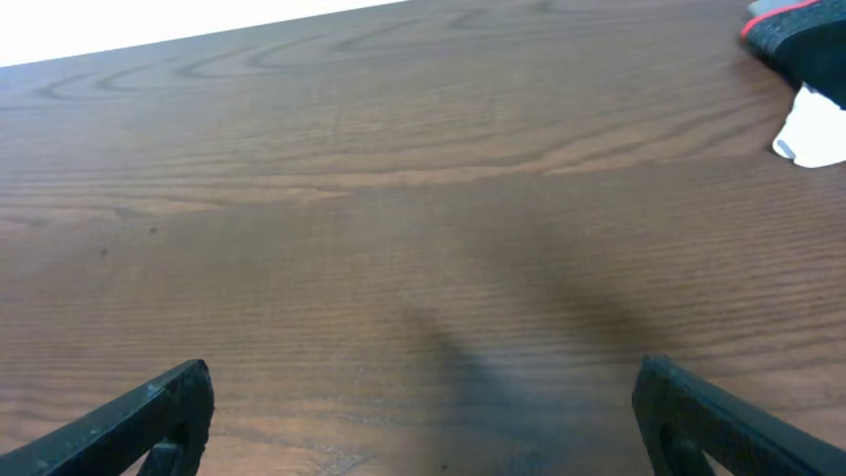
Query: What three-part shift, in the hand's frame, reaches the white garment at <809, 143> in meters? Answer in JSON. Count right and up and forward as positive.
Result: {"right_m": 0.251, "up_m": 0.012, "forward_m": 0.205}
